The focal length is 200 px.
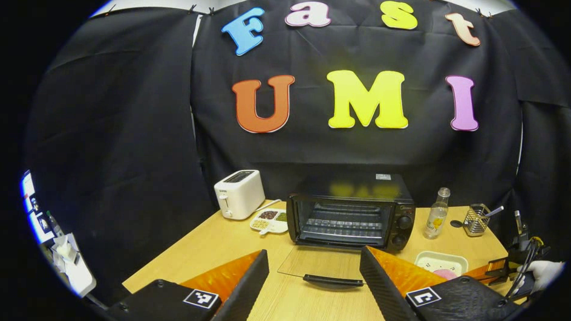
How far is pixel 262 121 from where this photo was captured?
2.791 ft

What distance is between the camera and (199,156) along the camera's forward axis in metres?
0.938

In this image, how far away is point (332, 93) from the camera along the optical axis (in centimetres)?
73.7

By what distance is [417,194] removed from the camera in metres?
0.671

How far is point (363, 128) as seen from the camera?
0.722 metres

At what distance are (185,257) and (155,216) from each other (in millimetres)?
386

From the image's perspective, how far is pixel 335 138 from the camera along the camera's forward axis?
2.520ft

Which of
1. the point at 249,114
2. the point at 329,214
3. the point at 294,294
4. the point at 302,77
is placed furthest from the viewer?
the point at 249,114

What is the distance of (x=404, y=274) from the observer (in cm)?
8.0

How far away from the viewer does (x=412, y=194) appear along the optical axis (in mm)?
678

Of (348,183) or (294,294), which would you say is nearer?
(294,294)

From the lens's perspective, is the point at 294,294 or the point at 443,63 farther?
the point at 443,63

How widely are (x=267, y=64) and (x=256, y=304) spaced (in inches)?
38.60

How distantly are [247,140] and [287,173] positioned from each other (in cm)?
25.5

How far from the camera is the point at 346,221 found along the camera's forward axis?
21.02 inches

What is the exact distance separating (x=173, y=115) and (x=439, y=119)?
115.7cm

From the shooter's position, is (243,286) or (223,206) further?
(223,206)

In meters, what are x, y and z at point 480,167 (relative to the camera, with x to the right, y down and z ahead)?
(0.855, 0.016, 0.526)

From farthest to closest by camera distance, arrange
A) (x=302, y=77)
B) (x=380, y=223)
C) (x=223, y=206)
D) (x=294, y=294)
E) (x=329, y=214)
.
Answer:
1. (x=302, y=77)
2. (x=223, y=206)
3. (x=329, y=214)
4. (x=380, y=223)
5. (x=294, y=294)

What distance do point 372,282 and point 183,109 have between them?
985 mm

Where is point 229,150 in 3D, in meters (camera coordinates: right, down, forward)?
(-0.275, -0.055, 0.920)

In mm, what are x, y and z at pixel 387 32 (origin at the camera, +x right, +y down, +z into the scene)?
(407, -653, 580)

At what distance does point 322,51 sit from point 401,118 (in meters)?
0.469
